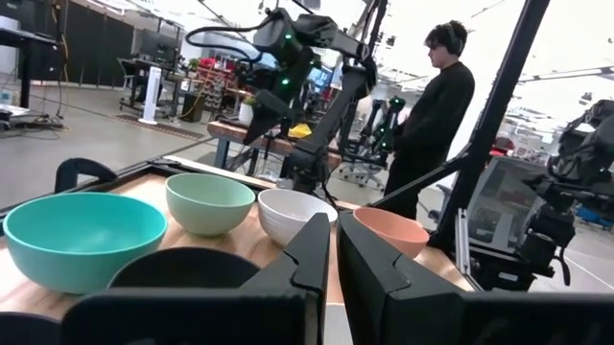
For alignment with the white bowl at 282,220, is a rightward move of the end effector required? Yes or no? No.
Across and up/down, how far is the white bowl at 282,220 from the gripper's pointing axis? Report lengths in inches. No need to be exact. 2 left / 7 down
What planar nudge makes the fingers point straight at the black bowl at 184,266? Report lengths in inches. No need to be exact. 6 left / 6 down
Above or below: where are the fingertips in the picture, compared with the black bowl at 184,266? Above.
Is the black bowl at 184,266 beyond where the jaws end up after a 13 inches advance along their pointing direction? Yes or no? No.
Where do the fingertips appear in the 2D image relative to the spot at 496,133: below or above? Below.
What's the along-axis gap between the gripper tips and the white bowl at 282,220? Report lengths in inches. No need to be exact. 14
